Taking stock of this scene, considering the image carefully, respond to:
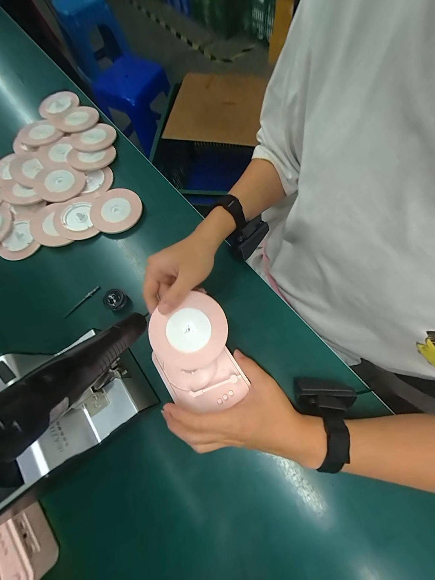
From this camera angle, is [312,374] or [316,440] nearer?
[316,440]

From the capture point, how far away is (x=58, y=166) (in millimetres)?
476

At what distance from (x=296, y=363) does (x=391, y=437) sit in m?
0.13

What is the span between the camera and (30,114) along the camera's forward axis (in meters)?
1.09

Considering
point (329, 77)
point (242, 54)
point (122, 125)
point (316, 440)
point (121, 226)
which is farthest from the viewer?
point (242, 54)

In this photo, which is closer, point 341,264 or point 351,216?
point 351,216

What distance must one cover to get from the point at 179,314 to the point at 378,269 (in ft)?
0.76

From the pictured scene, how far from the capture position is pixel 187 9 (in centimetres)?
173.1

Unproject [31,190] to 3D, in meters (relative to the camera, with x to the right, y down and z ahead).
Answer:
(-0.379, -0.204, 0.460)

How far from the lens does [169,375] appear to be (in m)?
0.31

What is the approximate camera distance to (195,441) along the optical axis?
265 mm

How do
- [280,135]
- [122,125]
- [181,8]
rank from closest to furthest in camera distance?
[280,135], [122,125], [181,8]

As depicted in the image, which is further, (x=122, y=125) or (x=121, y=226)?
(x=122, y=125)

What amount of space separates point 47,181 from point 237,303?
18.18 inches

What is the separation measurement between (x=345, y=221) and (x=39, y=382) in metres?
0.29

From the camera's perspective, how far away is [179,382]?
30.6 centimetres

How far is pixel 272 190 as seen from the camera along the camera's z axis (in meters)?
0.39

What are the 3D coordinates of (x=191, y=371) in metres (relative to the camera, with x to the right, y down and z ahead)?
(-0.035, 0.111, 0.308)

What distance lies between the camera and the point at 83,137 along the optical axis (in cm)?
50.7

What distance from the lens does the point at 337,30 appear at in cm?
17.2

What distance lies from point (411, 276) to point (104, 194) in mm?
519

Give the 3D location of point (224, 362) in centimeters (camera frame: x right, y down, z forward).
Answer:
(0.9, 9.8, 30.6)

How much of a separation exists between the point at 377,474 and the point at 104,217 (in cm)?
55.8
